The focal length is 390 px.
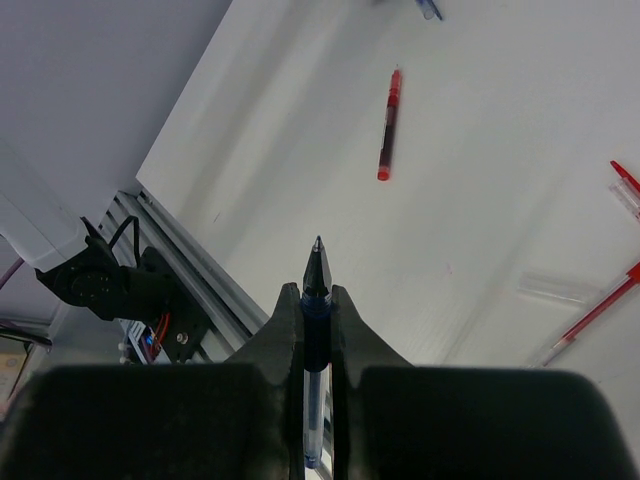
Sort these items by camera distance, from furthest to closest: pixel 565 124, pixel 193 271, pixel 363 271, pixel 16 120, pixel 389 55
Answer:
pixel 16 120, pixel 193 271, pixel 389 55, pixel 363 271, pixel 565 124

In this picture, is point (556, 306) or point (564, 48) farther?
point (564, 48)

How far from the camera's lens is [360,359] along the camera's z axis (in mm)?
79

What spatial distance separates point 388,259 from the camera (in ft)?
1.082

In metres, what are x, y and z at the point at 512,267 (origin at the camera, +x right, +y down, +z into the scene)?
(0.130, 0.016, 0.268)

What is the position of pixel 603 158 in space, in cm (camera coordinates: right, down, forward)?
(18.3, -5.6, 25.3)

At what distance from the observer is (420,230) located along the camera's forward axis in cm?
31.9

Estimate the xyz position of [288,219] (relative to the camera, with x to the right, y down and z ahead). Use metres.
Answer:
(-0.038, -0.026, 0.418)

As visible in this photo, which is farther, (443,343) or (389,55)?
(389,55)

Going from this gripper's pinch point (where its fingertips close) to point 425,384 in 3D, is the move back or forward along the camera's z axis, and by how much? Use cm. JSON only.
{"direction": "back", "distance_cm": 11.6}

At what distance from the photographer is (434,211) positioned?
1.038 feet

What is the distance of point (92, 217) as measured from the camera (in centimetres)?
70.6

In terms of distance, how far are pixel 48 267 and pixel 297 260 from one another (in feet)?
0.790

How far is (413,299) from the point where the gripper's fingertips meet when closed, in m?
0.173

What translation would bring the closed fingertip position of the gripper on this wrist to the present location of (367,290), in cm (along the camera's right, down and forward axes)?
(3.9, 2.0, 18.4)

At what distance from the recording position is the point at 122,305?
0.440 m

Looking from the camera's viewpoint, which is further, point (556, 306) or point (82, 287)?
point (82, 287)

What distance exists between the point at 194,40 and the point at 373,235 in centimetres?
55.5

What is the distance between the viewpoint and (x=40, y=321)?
28.46 inches

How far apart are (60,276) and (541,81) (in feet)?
1.516

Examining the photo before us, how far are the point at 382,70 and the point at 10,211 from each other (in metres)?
0.372

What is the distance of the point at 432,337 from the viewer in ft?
0.945

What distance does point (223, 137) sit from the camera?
54.7cm

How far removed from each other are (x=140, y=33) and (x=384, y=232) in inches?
22.01

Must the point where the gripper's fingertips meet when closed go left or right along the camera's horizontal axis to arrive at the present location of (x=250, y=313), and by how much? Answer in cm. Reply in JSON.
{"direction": "left", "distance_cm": 7.7}

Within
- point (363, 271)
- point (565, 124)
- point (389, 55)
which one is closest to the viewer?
point (565, 124)

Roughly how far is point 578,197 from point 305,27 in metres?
0.400
